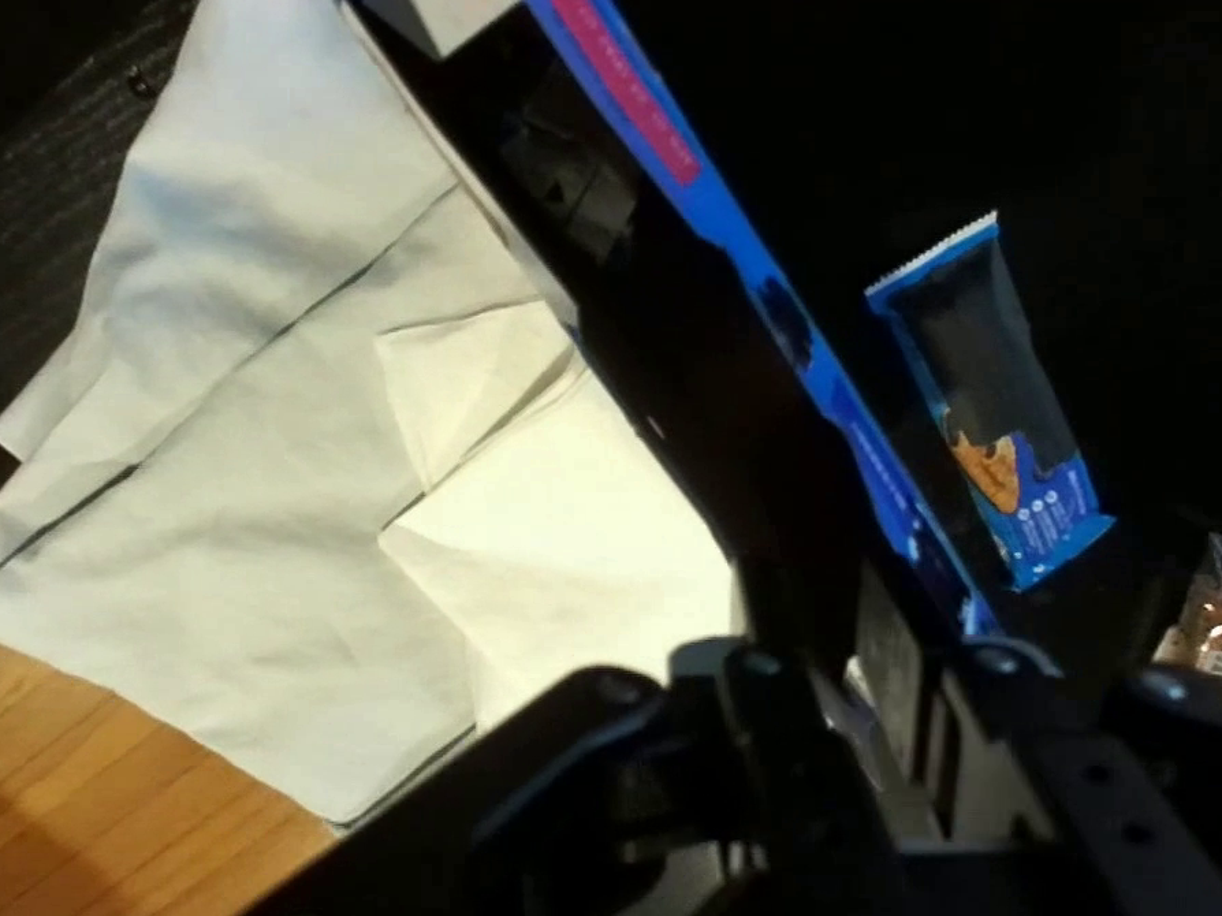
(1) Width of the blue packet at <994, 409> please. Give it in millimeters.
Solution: about 44 millimeters
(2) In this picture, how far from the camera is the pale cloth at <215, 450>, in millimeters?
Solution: about 327 millimeters
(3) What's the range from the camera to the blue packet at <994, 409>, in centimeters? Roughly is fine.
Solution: about 37 centimeters
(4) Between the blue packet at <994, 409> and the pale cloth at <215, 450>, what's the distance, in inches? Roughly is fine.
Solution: about 11 inches
